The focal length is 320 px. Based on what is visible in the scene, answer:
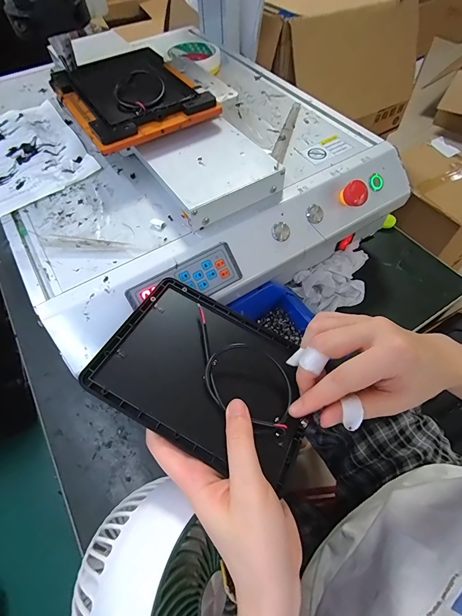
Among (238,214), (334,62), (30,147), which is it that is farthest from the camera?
(334,62)

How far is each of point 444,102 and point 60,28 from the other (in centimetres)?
259.8

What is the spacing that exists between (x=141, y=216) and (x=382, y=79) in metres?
0.923

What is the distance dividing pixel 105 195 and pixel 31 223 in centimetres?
8.5

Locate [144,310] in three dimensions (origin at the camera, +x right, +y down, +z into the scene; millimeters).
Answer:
(-72, 2, 265)

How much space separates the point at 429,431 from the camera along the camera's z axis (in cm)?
51.5

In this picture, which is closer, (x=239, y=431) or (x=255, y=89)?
(x=239, y=431)

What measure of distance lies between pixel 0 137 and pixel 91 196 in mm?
195

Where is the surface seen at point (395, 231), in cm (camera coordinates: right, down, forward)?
(27.5, -12.8, 53.3)

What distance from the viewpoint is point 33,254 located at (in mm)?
324

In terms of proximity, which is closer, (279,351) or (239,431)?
(239,431)

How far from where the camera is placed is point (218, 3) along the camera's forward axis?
56.9 cm

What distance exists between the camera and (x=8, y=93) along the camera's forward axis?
526 millimetres

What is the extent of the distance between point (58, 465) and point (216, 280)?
27.5 centimetres

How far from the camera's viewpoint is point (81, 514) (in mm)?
333

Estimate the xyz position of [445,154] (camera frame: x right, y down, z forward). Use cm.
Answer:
(85.3, -61.2, 126.5)

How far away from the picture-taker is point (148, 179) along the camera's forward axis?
385 mm

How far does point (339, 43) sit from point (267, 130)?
67.1cm

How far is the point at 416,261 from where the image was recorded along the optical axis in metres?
0.497

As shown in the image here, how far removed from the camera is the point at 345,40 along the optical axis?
84.2 centimetres

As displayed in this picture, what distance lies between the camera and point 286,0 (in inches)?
41.44

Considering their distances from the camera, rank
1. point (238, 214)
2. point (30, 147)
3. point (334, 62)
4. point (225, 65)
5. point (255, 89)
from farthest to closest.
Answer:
point (334, 62) > point (225, 65) > point (255, 89) > point (30, 147) > point (238, 214)

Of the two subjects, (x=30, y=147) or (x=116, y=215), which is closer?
(x=116, y=215)
